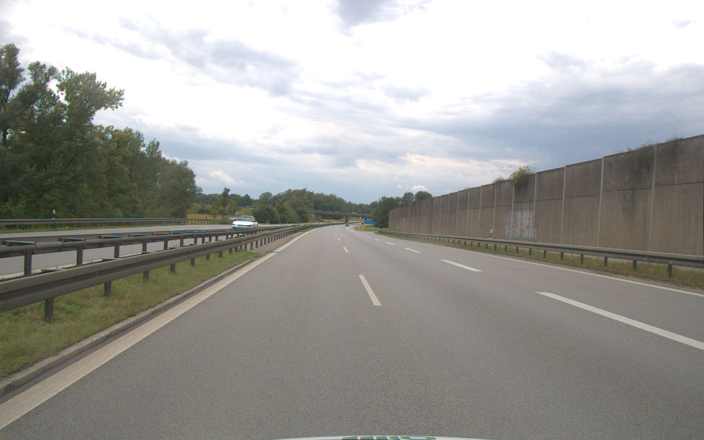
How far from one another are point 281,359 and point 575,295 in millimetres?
8508

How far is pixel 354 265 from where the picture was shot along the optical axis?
20666 mm

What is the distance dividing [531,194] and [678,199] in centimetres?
1419

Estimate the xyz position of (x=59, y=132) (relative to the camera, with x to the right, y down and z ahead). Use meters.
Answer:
(-37.35, -10.04, 74.28)

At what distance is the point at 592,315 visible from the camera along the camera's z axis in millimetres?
10142

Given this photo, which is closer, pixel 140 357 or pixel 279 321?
pixel 140 357

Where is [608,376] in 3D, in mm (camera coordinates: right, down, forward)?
(2565, 1566, 6065)

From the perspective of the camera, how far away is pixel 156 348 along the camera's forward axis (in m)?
7.03

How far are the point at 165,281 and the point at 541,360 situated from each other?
26.8ft

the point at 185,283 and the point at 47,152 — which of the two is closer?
the point at 185,283

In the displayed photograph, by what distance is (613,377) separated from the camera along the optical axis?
6041 mm

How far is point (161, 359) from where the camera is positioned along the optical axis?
6.57 meters

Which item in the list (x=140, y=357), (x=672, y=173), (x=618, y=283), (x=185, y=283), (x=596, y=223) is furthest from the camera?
(x=596, y=223)

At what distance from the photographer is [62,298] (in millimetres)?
7219

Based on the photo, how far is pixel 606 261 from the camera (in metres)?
24.1

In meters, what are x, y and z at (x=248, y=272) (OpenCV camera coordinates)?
(-3.15, 1.56, 17.12)

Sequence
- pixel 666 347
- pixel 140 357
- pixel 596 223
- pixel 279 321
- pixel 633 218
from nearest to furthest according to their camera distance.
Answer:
pixel 140 357, pixel 666 347, pixel 279 321, pixel 633 218, pixel 596 223

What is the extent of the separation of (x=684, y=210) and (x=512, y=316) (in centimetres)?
1223

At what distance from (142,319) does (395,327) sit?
3700mm

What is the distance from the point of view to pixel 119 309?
9.03 m

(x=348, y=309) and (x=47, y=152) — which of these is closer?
(x=348, y=309)

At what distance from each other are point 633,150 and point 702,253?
560 centimetres

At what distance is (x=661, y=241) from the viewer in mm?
20306
